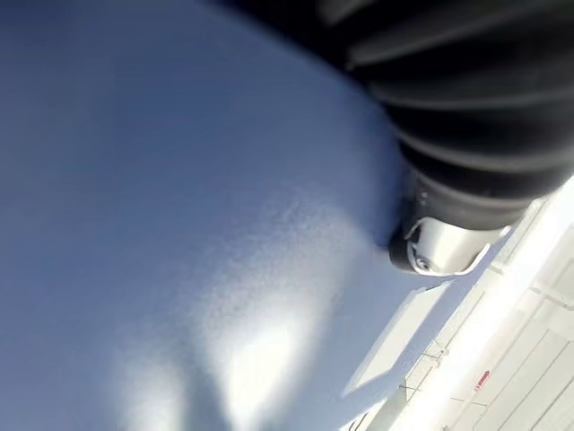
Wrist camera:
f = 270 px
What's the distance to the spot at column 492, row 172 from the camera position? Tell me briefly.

It's about 70 millimetres away.

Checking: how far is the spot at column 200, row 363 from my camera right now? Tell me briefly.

The depth is 83 millimetres.

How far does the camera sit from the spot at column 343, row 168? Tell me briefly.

75 millimetres or so.

